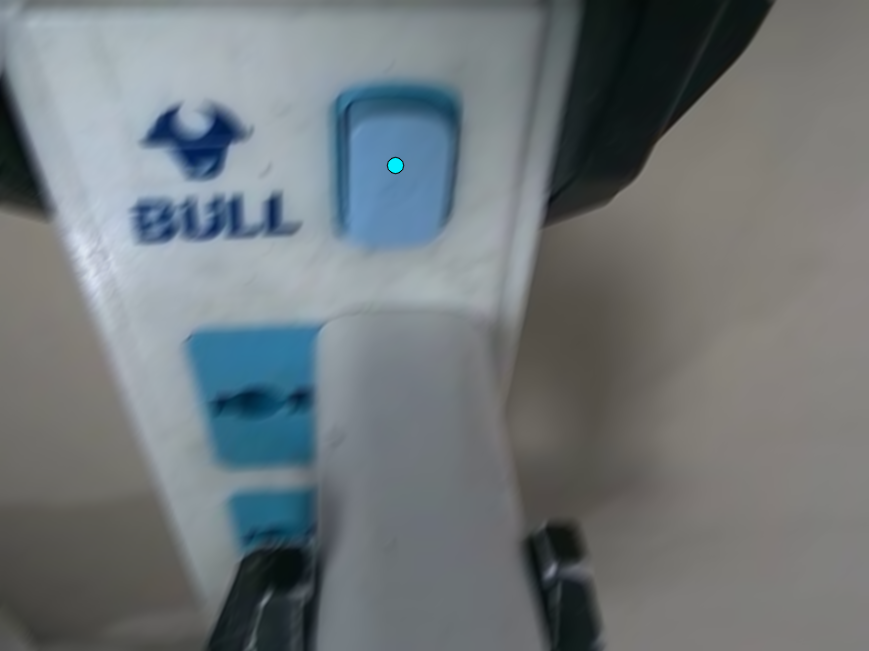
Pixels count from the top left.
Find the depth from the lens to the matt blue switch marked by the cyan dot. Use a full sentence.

Relative to the camera, the matt blue switch marked by the cyan dot sits at a depth of 0.074 m.

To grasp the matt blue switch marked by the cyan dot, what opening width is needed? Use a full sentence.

Measured across, the matt blue switch marked by the cyan dot comes to 0.012 m.

